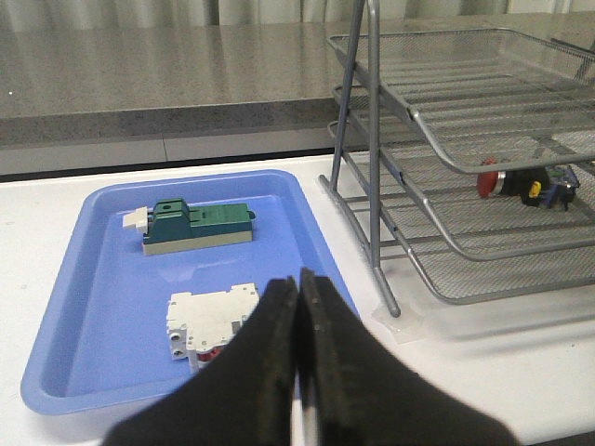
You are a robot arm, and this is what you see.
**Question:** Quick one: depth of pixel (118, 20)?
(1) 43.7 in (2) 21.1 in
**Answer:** (1) 43.7 in

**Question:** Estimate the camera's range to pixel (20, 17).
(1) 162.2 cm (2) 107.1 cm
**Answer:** (2) 107.1 cm

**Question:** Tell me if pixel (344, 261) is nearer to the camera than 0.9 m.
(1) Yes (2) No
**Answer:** (1) Yes

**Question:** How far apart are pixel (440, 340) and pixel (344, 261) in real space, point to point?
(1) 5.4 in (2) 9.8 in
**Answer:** (1) 5.4 in

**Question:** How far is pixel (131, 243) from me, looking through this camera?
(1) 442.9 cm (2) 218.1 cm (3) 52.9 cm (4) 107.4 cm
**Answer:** (3) 52.9 cm

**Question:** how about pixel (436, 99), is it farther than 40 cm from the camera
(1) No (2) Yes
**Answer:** (2) Yes

